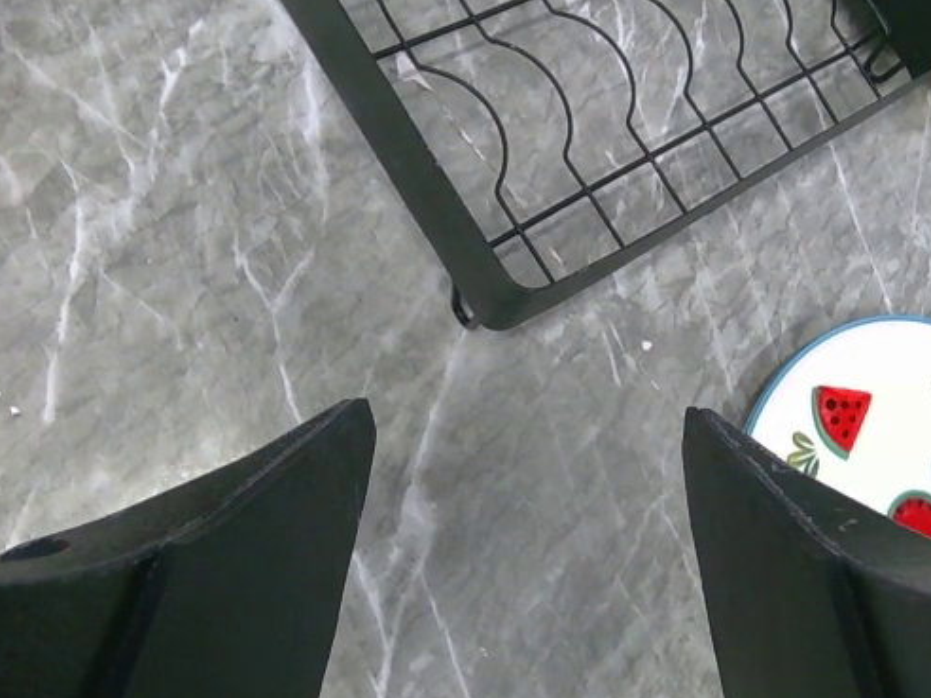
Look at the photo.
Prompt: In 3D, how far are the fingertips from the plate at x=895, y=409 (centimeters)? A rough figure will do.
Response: The fingertips are 27 cm from the plate at x=895, y=409.

